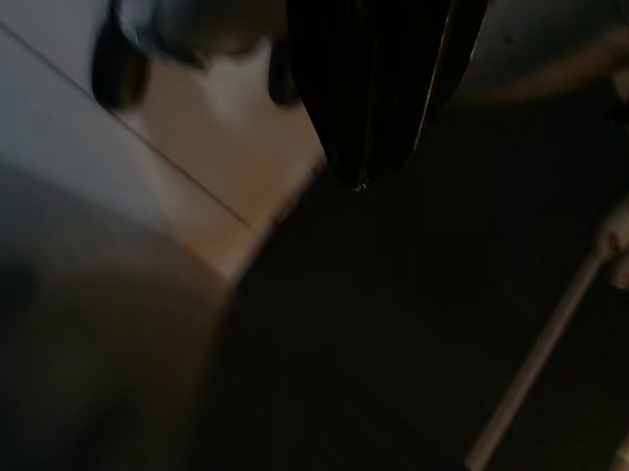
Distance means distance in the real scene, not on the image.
distance from the point at x=247, y=206 to the point at x=286, y=222 is roughly 6.9 centimetres
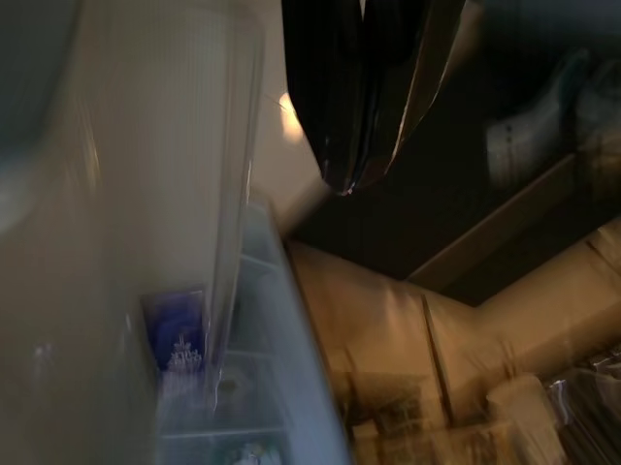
distance from the point at x=346, y=167 to the point at x=405, y=84 is roughly 2.2 centimetres
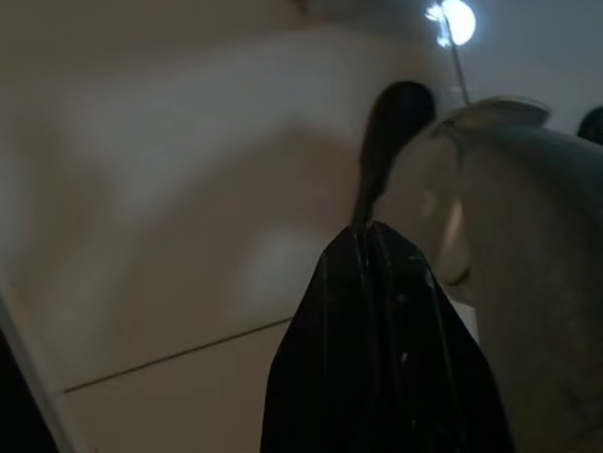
distance from the point at x=367, y=131 to the point at x=396, y=384 is roughly 54.1 centimetres
